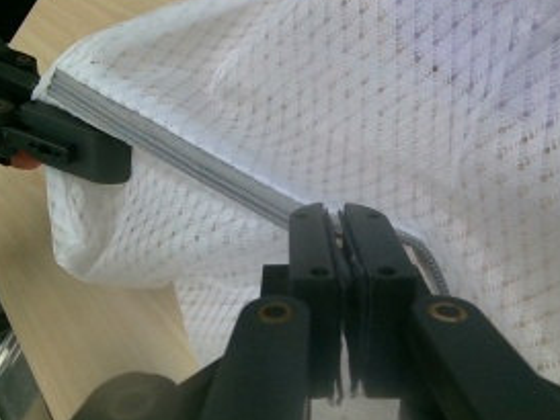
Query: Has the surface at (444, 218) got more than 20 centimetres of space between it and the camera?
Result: nope
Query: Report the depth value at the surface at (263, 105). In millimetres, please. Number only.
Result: 196
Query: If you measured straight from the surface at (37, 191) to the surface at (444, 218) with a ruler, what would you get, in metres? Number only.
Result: 0.270
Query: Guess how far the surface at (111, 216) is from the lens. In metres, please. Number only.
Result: 0.165
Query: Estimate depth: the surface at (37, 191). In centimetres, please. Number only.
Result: 30.8
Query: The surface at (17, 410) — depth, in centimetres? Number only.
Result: 131.2
